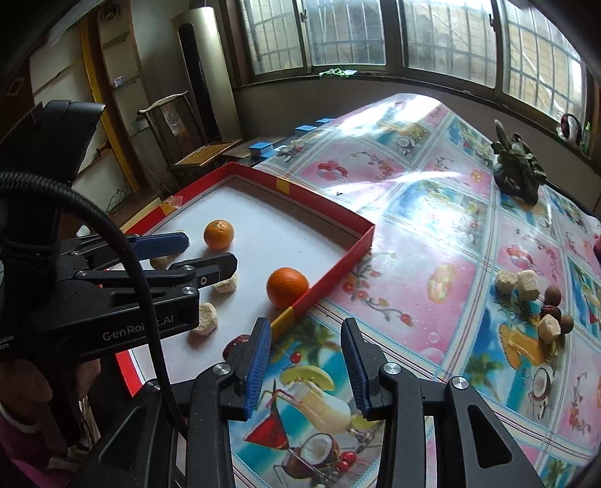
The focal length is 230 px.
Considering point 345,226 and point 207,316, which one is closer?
point 207,316

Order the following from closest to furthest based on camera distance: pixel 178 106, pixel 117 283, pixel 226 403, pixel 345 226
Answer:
pixel 226 403 < pixel 117 283 < pixel 345 226 < pixel 178 106

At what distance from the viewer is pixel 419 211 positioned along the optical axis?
26.3cm

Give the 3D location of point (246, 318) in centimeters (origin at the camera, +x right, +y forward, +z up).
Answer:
(-4.8, 19.1, -4.4)

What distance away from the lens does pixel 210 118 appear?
144.4cm

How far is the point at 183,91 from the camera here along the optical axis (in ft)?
4.02

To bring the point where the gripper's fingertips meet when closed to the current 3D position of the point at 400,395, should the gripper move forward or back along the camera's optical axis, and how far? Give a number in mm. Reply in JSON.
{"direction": "back", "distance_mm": 67}

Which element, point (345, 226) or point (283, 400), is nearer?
point (283, 400)

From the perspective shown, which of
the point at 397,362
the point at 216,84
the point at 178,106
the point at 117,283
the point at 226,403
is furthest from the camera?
the point at 216,84

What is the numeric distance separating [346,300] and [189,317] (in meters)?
0.14

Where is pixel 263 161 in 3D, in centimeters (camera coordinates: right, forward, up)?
(-6.8, 36.6, 18.0)

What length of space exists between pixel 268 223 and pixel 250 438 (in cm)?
22.2

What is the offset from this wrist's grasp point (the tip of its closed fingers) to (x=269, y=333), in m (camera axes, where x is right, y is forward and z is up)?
(-0.018, -0.017, 0.003)

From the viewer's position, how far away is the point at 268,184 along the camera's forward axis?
0.30 meters

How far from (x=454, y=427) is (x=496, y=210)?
34.6cm

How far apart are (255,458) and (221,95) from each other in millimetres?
2037

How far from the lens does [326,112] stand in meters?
1.27

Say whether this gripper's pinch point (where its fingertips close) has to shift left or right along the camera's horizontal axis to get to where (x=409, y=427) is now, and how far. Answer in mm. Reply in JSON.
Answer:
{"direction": "right", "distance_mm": 29}

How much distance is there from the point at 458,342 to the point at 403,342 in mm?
51

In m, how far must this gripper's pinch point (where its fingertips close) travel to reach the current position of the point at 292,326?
0.06

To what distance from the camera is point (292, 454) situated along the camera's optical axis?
0.391ft

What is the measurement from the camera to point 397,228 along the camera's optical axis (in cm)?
24.7

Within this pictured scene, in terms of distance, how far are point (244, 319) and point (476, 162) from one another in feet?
1.64

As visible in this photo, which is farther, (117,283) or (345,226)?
(345,226)

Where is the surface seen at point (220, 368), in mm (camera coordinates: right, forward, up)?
(-30, 75, -37)

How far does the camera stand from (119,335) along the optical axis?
6.3cm

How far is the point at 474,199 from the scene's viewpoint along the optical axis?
0.27 meters
